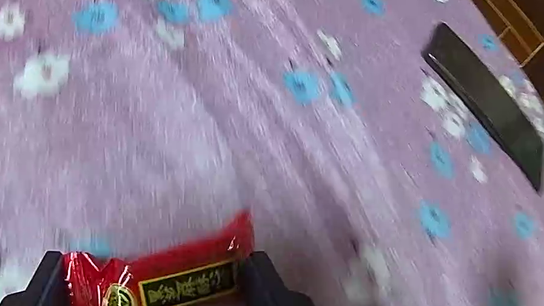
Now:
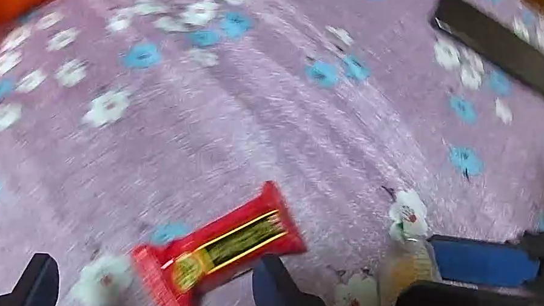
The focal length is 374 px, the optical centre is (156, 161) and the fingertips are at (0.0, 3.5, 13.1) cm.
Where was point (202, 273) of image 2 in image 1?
out of view
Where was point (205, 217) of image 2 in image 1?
[139, 243]
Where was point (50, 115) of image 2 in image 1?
out of view
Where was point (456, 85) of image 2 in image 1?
[438, 133]
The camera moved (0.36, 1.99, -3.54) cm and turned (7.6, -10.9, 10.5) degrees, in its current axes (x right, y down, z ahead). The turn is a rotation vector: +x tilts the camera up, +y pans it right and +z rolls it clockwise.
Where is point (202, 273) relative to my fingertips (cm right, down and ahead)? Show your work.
Same point in image 1: out of view, so can't triangulate
Estimated depth ≈ 13.9 cm
Right of the camera ≈ 1.8 cm
Down from the camera ≈ 4.3 cm
Offset = (right, down, depth) - fingertips = (1.8, 4.3, 13.9) - (0.0, 3.5, 13.1) = (1.8, 0.8, 0.8) cm
If I closed now, would that point be between the fingertips? maybe
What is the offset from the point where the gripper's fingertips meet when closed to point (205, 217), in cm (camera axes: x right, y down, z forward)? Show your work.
Same point in image 1: (139, 243)
Lens distortion: small
Corrected for the turn = (139, 243) rotated by (-7.6, 10.9, -10.5) degrees = (232, 293)
Disparity in y = 293 - 217 = 76 px
Pixels from centre = 293 - 161 = 132 px
Depth = (focal length · move down - pixels from centre · move ahead) / disparity = (374 · 1.99 - 132 · (-3.54)) / 76 = (744.26 - (-467.28)) / 76 = 1211.54 / 76 = 15.9 cm
Right of the camera = (x - centre x) · depth / focal length = (205 - 156) · 15.9 / 374 = 2.1 cm
Down from the camera = (y - centre y) · depth / focal length = (217 - 161) · 15.9 / 374 = 2.4 cm
Offset = (right, down, depth) - fingertips = (2.1, 2.4, 15.9) - (0.0, 3.5, 13.1) = (2.1, -1.1, 2.8) cm
If I closed now, would that point be between the fingertips? no
